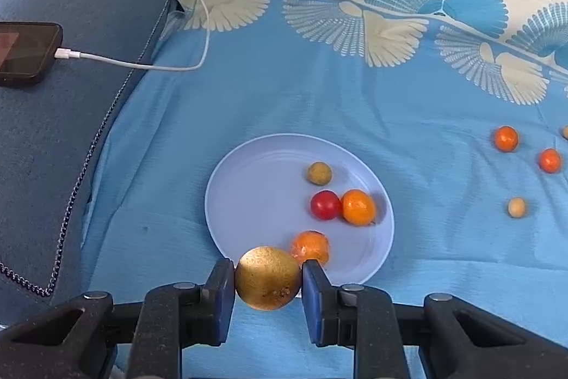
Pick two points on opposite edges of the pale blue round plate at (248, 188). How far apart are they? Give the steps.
Real span: about 20.2 cm
Edge pixels: (206, 184), (394, 226)
Apparent span = sqrt((394 - 206)^2 + (226 - 184)^2) = 193 px
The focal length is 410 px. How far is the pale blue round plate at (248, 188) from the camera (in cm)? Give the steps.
Distance from the camera = focal length * real span / apparent span = 410 * 20.2 / 193 = 42.9 cm
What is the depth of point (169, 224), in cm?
39.8
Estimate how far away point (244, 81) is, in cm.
55.1
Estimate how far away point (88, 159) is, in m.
0.396
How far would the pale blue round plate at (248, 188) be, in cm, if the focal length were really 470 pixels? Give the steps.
Distance from the camera = focal length * real span / apparent span = 470 * 20.2 / 193 = 49.2 cm
